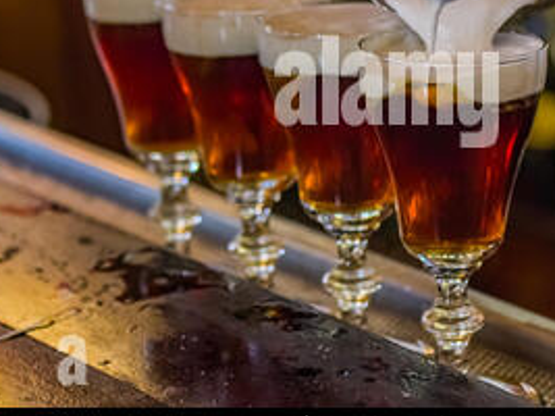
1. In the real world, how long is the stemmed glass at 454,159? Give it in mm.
125 mm
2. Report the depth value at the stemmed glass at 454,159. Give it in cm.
84.8 cm
